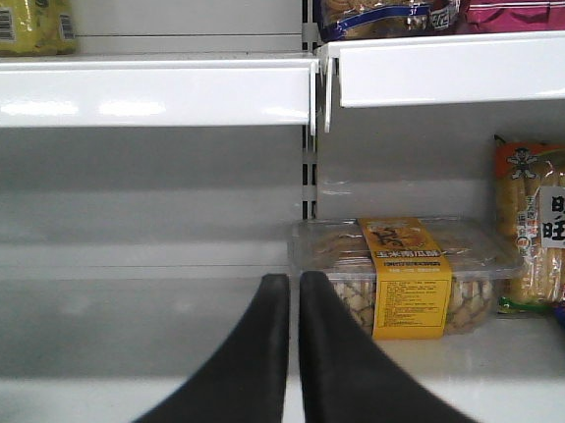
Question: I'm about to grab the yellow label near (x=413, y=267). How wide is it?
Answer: 7.1 cm

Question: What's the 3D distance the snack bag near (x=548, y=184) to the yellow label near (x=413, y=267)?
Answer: 20.7 cm

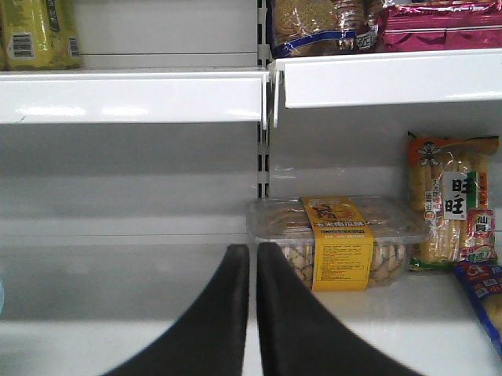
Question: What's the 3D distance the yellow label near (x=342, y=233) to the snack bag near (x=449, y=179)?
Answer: 20.0 cm

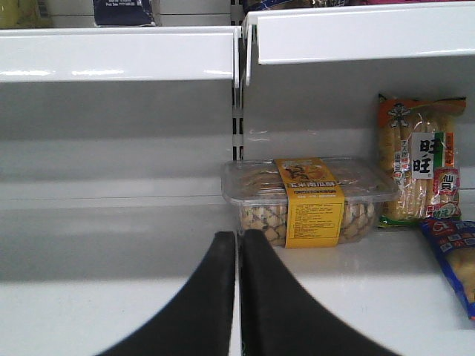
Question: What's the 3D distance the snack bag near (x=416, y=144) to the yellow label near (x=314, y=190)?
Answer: 19.3 cm

